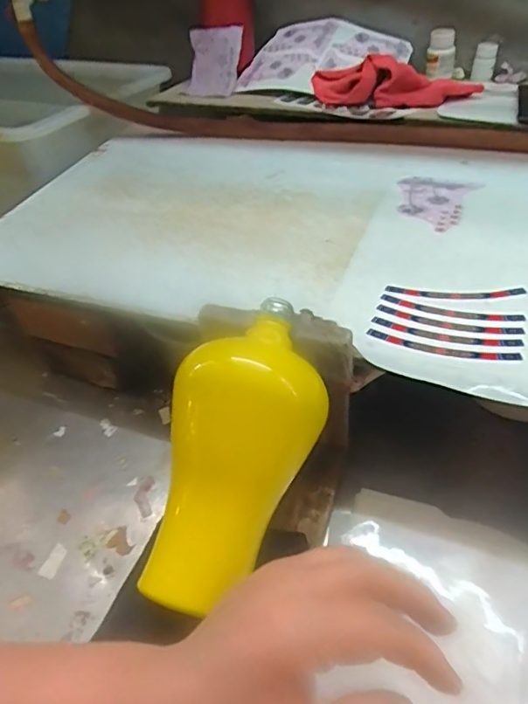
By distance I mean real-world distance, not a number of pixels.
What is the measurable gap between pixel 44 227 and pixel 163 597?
46.8 cm

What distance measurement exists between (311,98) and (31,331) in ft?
1.657

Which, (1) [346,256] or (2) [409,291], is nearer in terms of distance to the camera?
(2) [409,291]

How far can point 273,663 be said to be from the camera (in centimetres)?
21.6

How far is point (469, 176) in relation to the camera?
59.9cm

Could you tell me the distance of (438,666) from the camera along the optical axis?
0.747 ft

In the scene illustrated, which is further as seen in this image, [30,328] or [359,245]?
[30,328]

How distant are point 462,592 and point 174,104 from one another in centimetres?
74.6

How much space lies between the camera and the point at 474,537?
43.1 centimetres

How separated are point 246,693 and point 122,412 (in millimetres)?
383

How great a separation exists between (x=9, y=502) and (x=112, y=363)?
160 millimetres

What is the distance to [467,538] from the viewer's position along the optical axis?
1.412 ft

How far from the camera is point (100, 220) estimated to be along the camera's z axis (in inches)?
23.09

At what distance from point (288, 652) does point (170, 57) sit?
1014mm

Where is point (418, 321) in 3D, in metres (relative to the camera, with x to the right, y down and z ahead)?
(0.124, -0.024, 0.430)

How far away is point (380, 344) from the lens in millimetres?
416

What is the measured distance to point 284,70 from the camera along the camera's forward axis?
2.600 feet

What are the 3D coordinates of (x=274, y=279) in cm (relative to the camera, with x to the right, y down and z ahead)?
(1.0, -6.5, 48.4)

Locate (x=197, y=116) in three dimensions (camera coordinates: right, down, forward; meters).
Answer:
(-0.096, -0.339, 0.769)

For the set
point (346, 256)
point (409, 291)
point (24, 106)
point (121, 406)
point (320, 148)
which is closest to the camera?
point (409, 291)

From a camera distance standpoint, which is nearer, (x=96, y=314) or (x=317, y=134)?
(x=96, y=314)

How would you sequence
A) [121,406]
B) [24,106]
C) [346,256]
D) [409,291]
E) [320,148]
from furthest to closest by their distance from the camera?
[24,106]
[320,148]
[121,406]
[346,256]
[409,291]

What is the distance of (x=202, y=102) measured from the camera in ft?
2.609
